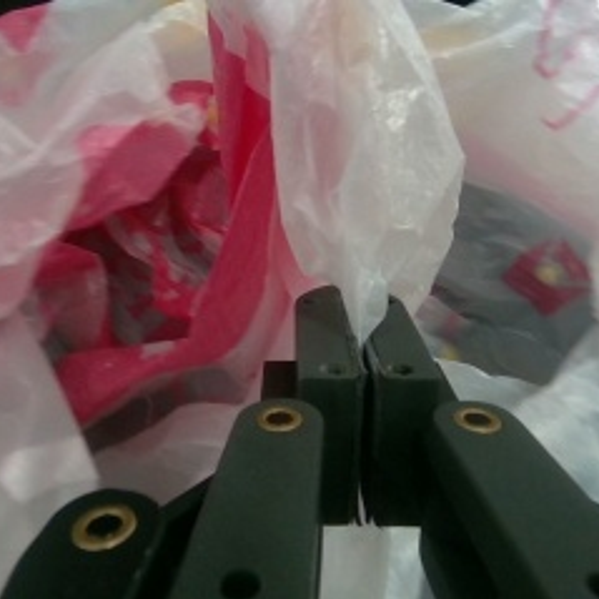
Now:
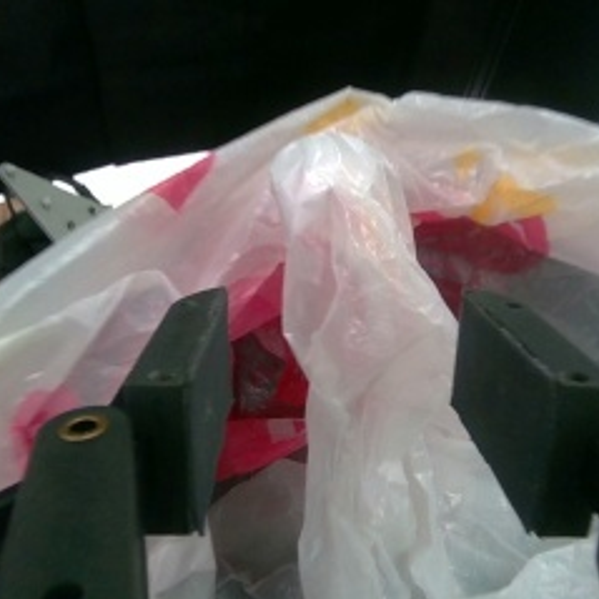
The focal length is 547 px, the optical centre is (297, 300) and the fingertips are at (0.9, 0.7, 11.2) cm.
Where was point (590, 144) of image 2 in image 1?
[448, 22]
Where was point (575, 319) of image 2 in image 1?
[463, 234]
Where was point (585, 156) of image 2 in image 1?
[443, 37]
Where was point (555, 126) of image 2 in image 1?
[416, 5]
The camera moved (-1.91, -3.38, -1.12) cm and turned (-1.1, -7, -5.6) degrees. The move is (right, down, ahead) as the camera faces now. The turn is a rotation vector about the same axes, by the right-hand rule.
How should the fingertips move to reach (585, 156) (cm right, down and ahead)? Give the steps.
Match in image 1: (443, 37)
Lens distortion: small
Corrected for the turn = (443, 37) rotated by (1.1, 7, 5.6) degrees = (547, 32)
Parallax in y = 32 − 156 = -124 px
Pixels from centre = 32 − 300 = -268 px
Depth = (focal length × move down − pixels from centre × move ahead) / parallax = (547 × (-3.38) − (-268) × (-1.12)) / (-124) = (-1848.86 − 300.16) / (-124) = -2149.02 / (-124) = 17.3 cm
Right of the camera = (x − centre x) × depth / focal length = (585 − 297) × 17.3 / 547 = 9.1 cm
Down from the camera = (y − centre y) × depth / focal length = (156 − 300) × 17.3 / 547 = -4.6 cm
Offset = (right, down, depth) − fingertips = (9.1, -4.6, 17.3) − (0.9, 0.7, 11.2) = (8.2, -5.3, 6.1) cm
Is that point where the fingertips would close? no
